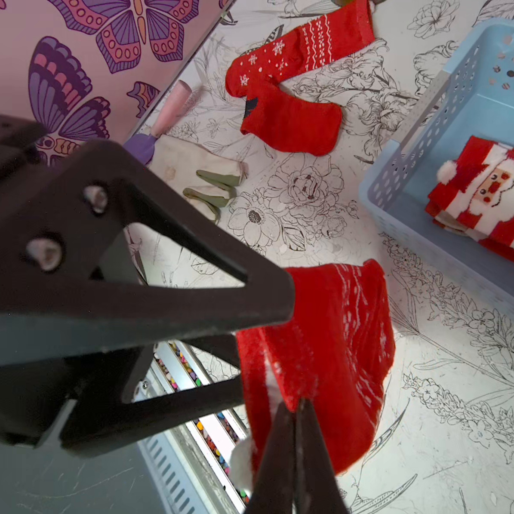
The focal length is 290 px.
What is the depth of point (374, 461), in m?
0.294
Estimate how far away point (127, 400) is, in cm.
11.9
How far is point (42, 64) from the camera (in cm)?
47.6
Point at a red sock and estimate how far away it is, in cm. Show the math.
Location: (297, 126)
Edges: (280, 150), (298, 98)
Apparent span = √((298 − 280)² + (150 − 98)²) = 55 px
True span ≈ 7.8 cm
Depth = focal length × true span ÷ apparent span = 290 × 7.8 ÷ 55 = 41.1 cm
